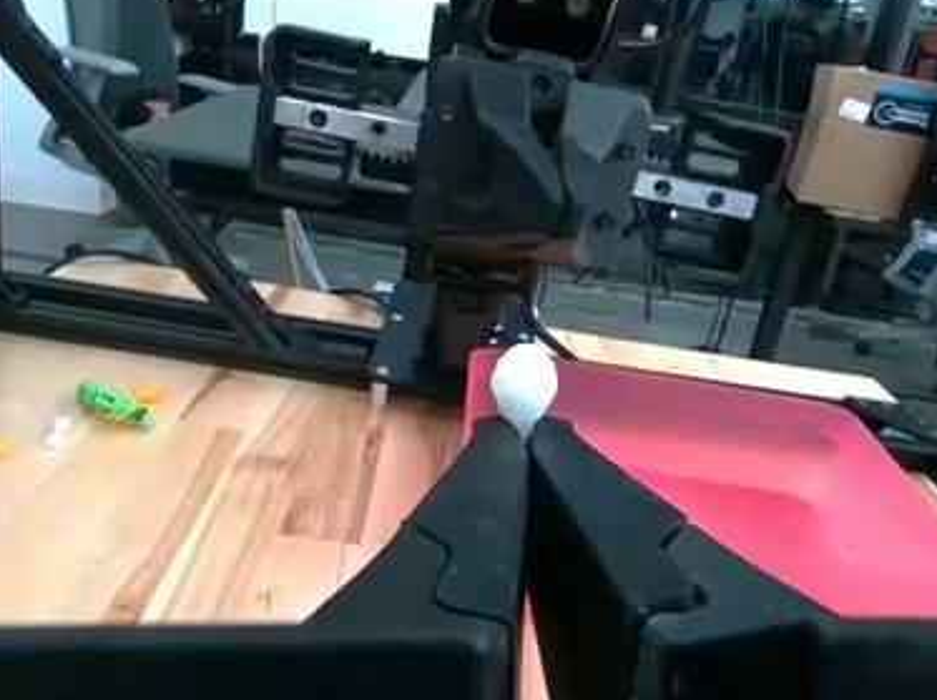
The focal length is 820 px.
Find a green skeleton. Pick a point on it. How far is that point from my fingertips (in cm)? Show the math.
Where the fingertips would meet: pixel (531, 452), depth ≈ 10.9 cm
Green skeleton: pixel (111, 402), depth ≈ 50.7 cm
Forward = object depth - fingertip depth = 50.7 - 10.9 = 39.8 cm
Right of the fingertips ≈ -22.3 cm
Down from the fingertips ≈ 3.7 cm
Straight-line distance = sqrt(forward^2 + right^2 + down^2) = sqrt(39.8^2 + (-22.3)^2 + 3.7^2) = 45.8 cm
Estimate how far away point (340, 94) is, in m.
0.296
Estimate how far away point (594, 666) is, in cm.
7.0
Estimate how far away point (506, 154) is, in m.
0.243
